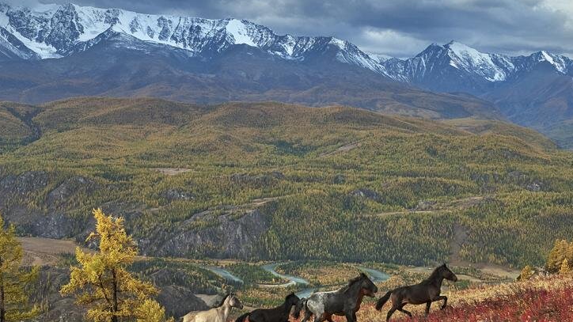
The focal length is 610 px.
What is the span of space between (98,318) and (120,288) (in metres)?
3.21

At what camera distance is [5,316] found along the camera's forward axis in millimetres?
55666

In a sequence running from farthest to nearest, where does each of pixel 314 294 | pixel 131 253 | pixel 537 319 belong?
1. pixel 131 253
2. pixel 314 294
3. pixel 537 319

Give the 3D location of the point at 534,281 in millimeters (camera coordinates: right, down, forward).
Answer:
(10605, 5185, 26645)

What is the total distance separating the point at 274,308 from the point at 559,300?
1002cm

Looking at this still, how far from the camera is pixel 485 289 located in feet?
93.7

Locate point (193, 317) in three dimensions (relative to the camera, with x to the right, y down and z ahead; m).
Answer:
(-3.75, 6.31, 24.17)

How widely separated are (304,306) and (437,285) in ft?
16.3

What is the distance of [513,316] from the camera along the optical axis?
19.6 m

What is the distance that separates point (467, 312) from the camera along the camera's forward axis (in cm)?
2114

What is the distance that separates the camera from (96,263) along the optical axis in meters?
48.4

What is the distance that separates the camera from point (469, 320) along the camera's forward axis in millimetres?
19381

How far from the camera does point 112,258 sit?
49.1 metres

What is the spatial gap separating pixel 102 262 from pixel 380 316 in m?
29.7

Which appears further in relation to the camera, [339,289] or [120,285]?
[120,285]

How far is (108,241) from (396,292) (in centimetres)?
3284

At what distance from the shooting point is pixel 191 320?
2413cm

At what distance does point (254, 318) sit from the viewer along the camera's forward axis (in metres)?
23.3

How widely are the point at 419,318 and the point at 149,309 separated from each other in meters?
45.9

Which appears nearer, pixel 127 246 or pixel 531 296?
pixel 531 296

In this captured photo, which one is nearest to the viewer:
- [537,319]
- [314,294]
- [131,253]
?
[537,319]

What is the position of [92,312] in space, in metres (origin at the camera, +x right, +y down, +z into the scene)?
(-16.79, 13.08, 51.47)
